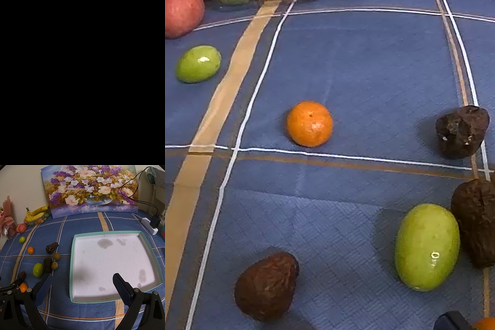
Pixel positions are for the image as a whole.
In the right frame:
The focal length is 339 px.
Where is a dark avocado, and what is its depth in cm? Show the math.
Location: (265, 287)
Endpoints: (256, 320), (274, 252)
Apparent size = sqrt((274 - 256)**2 + (320 - 252)**2) = 70 px
Physical size ~ 4.2 cm
Depth = focal length * physical size / apparent size = 339 * 4.2 / 70 = 20.3 cm
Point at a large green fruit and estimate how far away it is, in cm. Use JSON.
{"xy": [427, 246], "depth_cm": 17.1}
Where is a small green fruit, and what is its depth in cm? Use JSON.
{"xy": [198, 64], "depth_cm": 31.9}
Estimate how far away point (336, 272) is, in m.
0.208
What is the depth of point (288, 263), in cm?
19.8
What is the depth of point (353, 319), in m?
0.192
